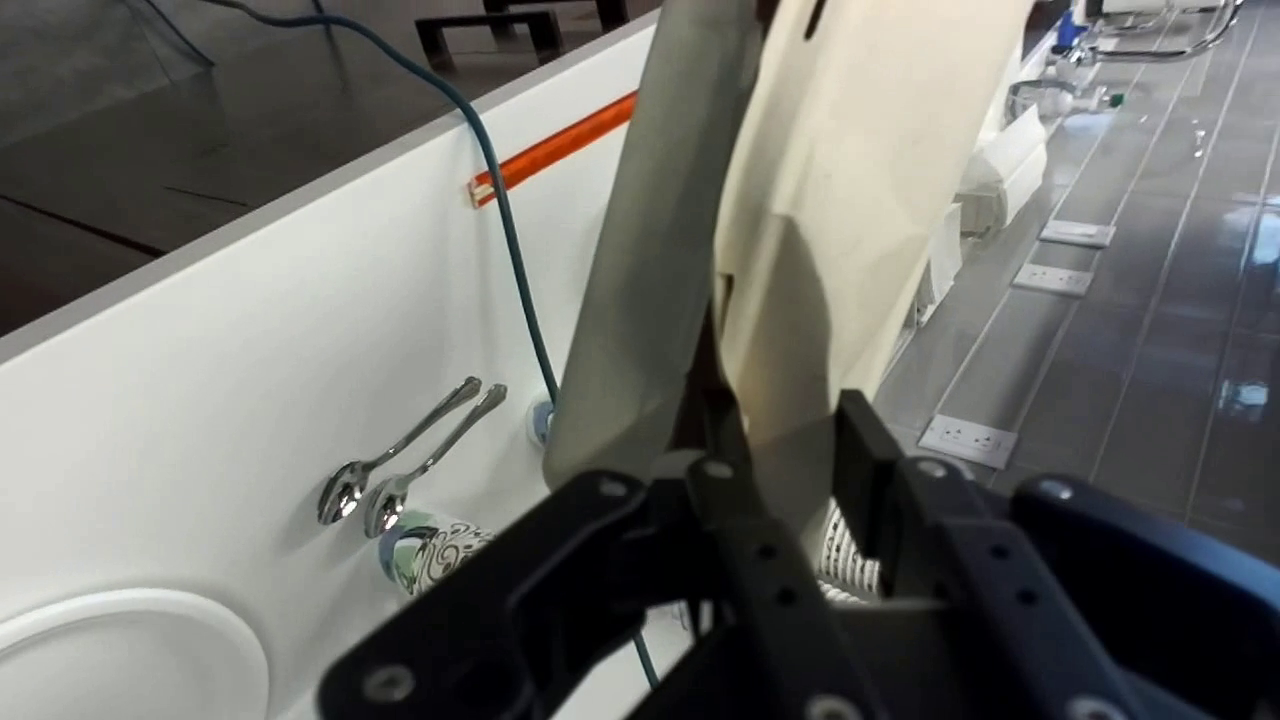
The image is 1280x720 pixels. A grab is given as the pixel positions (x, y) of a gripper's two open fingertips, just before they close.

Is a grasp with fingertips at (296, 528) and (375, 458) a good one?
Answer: Yes

